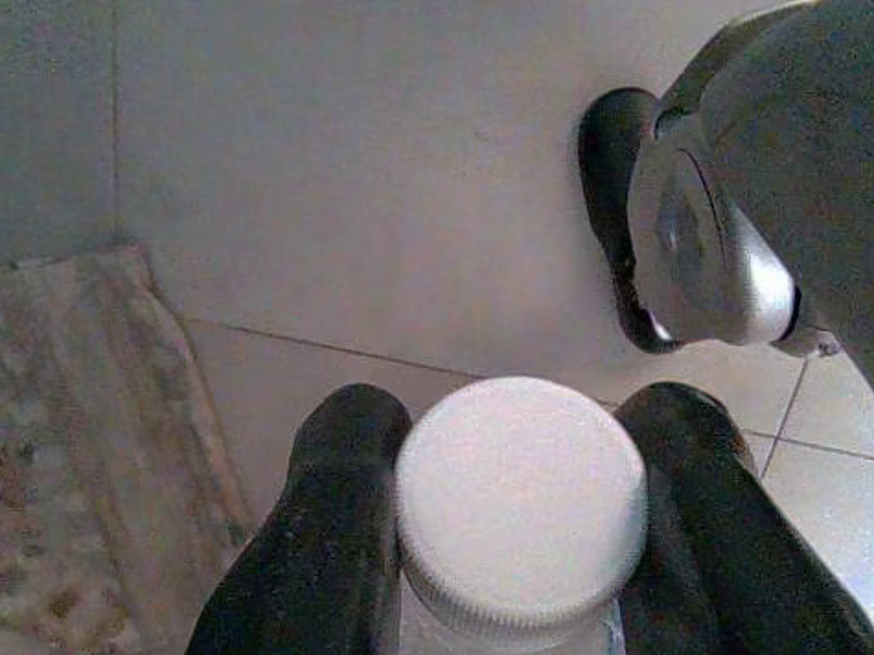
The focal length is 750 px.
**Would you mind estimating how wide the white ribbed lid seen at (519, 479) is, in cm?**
About 2.6 cm across.

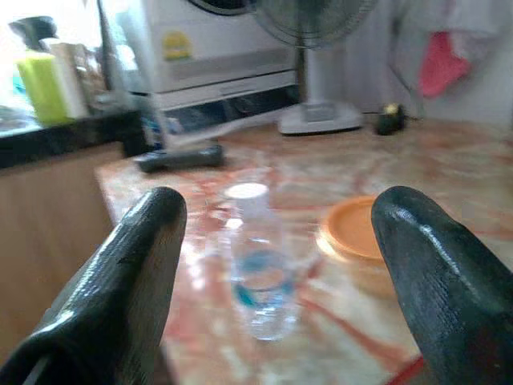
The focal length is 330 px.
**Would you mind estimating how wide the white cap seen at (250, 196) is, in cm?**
About 2.7 cm across.

